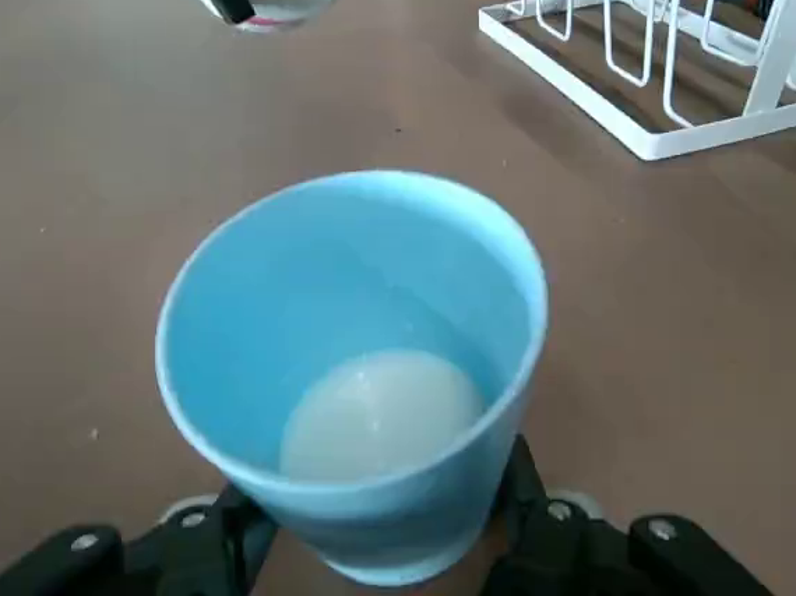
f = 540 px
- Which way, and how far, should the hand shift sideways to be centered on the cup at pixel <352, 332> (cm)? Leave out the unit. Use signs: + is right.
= -1.2
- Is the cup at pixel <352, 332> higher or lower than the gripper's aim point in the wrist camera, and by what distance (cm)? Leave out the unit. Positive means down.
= -3.4
